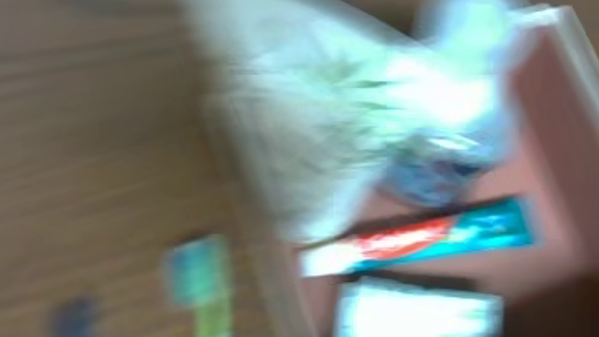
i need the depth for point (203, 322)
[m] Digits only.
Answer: 0.322
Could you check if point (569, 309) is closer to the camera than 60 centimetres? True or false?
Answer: True.
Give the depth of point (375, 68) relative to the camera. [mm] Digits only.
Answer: 143
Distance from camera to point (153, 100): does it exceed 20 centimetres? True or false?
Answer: True.
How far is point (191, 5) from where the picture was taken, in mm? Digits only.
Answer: 393
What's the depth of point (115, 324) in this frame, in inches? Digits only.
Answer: 12.7
